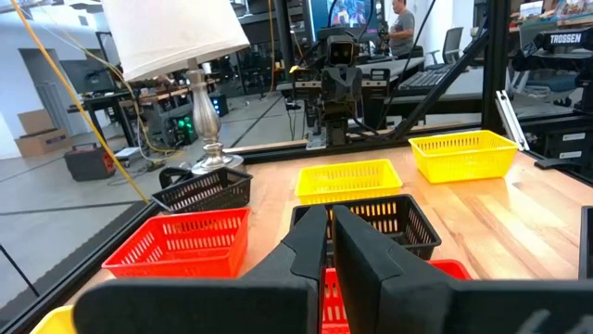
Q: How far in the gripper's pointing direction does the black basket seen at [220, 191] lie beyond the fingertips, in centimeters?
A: Around 37.1 centimeters to go.
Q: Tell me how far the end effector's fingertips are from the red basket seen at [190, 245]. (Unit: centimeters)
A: The red basket seen at [190, 245] is 37.5 centimeters away.
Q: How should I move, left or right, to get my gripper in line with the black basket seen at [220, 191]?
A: Pretty sure it's left.
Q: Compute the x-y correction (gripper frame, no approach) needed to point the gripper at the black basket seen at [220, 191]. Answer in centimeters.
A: To line the gripper up with the black basket seen at [220, 191] in its own frame, it should move 14.4 centimeters left and 15.4 centimeters down.
